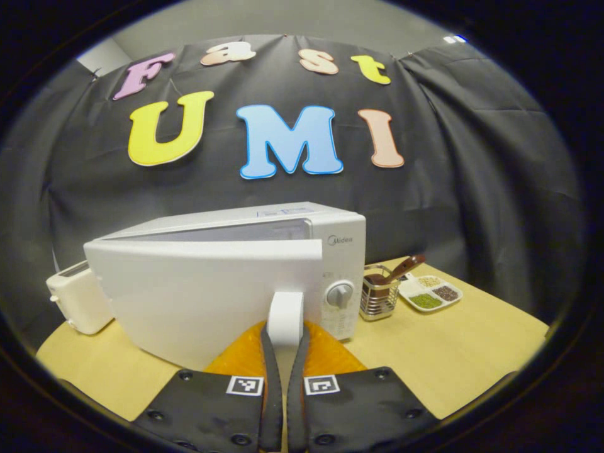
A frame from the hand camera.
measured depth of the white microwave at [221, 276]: 5.0 in
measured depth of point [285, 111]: 24.6 in
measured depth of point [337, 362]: 3.1 in
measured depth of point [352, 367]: 2.9 in
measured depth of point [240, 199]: 24.6 in
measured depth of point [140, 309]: 5.3 in
